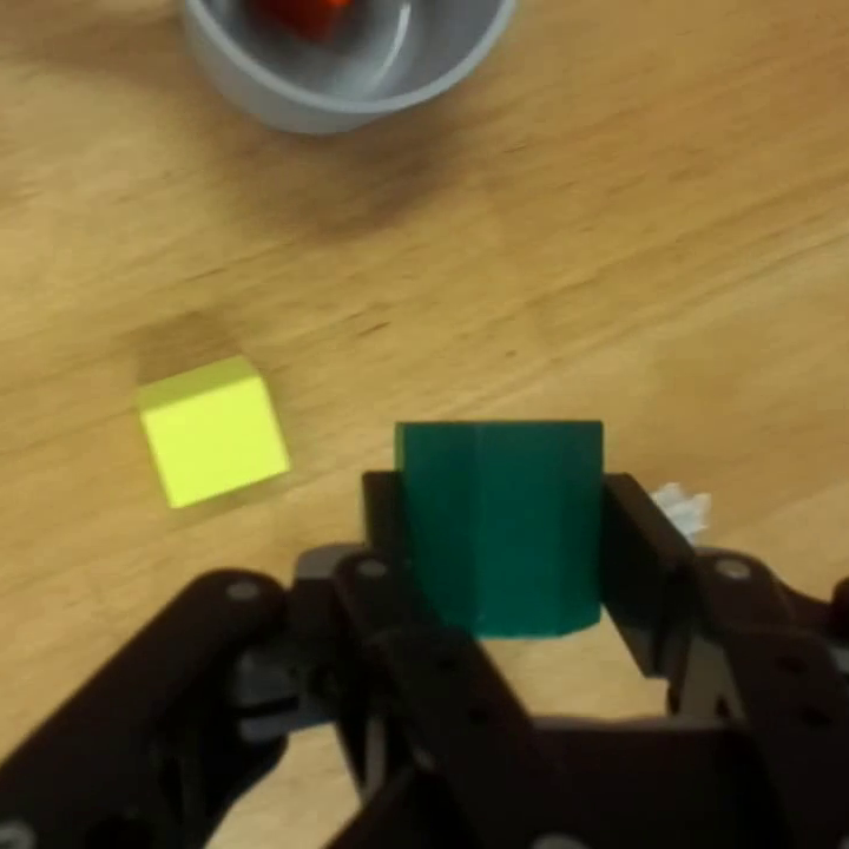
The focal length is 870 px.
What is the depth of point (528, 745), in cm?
8.3
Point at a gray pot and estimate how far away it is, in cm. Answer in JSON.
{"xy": [262, 99], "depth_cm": 22.0}
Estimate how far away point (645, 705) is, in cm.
31.7
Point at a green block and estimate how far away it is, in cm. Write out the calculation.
Position in the image: (501, 513)
Endpoints: (499, 421), (499, 638)
Apparent span = 638 - 421 = 217 px
True span ≈ 3.9 cm
Depth = focal length × true span / apparent span = 870 × 3.9 / 217 = 15.6 cm
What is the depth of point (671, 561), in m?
0.13
